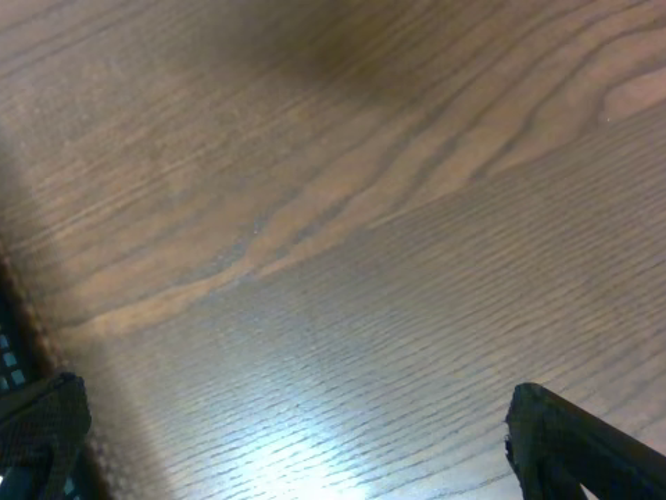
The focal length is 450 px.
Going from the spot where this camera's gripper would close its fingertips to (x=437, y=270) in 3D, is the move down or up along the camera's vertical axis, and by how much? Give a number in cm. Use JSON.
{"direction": "up", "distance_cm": 2.3}

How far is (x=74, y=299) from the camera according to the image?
28.3cm

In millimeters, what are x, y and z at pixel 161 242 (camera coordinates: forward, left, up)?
(280, 110, 5)

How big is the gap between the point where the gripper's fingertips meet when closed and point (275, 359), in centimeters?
18.8

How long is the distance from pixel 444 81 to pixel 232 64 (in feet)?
0.429

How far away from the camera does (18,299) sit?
0.284 meters

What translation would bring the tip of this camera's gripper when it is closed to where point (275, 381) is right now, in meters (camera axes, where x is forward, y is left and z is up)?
(0.183, 0.028, -0.047)

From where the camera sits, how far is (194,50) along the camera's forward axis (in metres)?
0.279

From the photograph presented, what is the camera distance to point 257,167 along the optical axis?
0.912ft

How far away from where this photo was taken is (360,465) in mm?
276

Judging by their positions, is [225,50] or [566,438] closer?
[566,438]

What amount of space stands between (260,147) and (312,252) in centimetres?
7.3

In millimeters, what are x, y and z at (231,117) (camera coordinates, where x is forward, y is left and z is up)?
(279, 65, 84)

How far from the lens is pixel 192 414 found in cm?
28.0

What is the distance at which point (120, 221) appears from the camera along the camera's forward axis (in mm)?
281

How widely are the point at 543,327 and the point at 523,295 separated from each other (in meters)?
0.021

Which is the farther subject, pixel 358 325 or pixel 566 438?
pixel 358 325

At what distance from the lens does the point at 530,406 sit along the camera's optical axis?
0.090 m

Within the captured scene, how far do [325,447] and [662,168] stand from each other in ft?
0.833

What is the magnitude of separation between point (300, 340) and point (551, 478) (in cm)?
20.1

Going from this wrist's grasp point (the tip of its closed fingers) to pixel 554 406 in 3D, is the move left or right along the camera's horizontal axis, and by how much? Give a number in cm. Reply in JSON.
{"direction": "right", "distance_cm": 4.8}

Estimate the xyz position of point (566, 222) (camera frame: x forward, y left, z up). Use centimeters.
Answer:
(27.2, -13.4, 1.6)

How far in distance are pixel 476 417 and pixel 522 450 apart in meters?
0.195

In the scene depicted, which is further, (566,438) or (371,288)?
(371,288)

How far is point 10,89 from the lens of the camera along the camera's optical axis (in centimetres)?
28.4
